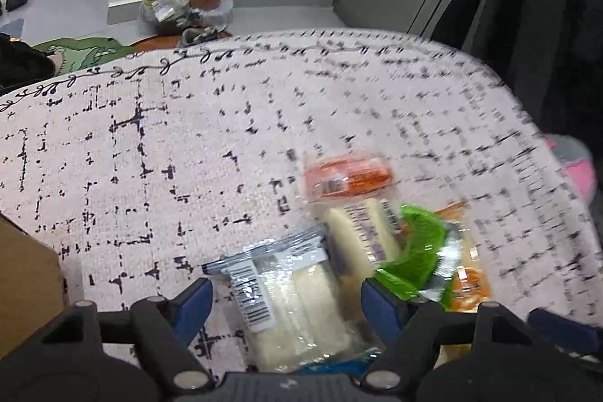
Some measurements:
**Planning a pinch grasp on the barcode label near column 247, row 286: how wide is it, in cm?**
1.4cm

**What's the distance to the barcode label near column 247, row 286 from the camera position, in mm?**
150mm

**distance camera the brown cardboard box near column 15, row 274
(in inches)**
3.8in

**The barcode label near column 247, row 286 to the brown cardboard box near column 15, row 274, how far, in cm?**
10.7cm

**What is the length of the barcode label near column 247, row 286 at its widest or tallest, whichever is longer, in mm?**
33mm

